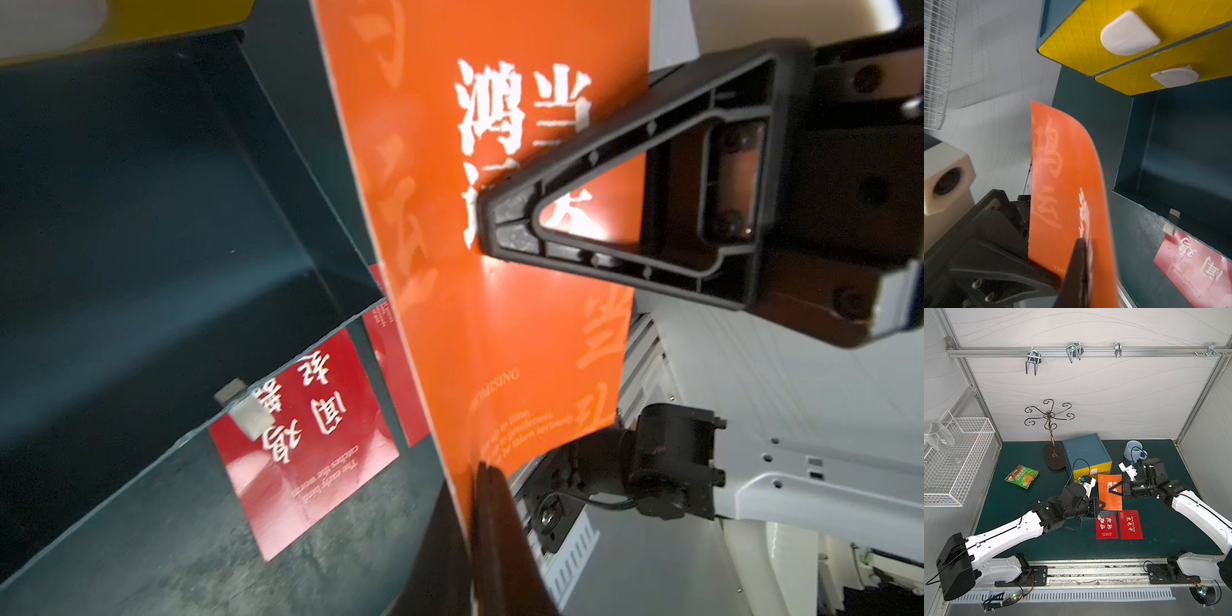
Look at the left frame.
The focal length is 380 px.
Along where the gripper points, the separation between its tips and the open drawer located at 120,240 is 128 millimetres.
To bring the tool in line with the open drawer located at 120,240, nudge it left.
